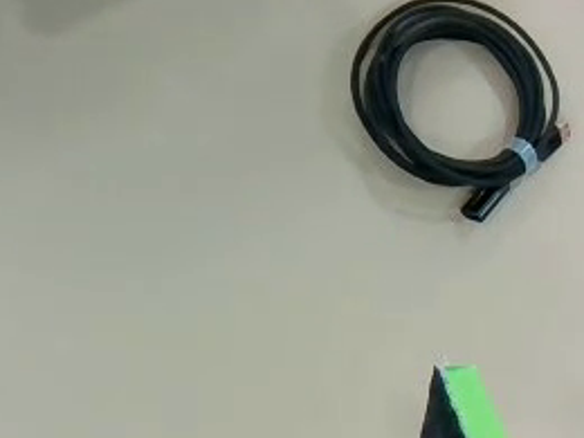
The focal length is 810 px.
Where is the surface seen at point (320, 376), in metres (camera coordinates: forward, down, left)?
(0.462, 0.090, -0.017)

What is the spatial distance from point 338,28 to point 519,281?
0.194 meters

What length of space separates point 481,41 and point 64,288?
30.0 centimetres

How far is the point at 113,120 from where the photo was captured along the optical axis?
0.474 m

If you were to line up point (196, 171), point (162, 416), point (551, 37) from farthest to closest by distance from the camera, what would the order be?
1. point (551, 37)
2. point (196, 171)
3. point (162, 416)

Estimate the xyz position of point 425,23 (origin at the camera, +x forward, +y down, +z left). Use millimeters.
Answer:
(494, -120, -85)

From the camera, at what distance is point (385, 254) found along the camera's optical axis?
0.481 meters

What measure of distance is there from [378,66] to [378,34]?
33 millimetres

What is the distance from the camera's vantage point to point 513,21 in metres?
0.514

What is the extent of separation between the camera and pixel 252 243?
0.471 meters

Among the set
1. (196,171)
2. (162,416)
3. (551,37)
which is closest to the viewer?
(162,416)

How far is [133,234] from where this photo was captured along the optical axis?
462 mm

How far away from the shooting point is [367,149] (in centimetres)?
49.2

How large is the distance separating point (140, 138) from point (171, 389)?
0.486 feet

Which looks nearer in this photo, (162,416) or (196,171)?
(162,416)

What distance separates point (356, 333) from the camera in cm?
47.0

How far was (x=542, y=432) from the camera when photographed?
475 millimetres

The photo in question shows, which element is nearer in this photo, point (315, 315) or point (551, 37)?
point (315, 315)

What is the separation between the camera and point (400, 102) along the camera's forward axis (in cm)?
50.1

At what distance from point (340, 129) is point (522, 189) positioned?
12.2cm

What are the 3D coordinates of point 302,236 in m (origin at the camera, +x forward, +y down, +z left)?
(0.476, 0.011, -0.006)

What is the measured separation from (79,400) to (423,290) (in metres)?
0.209

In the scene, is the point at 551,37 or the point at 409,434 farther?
the point at 551,37
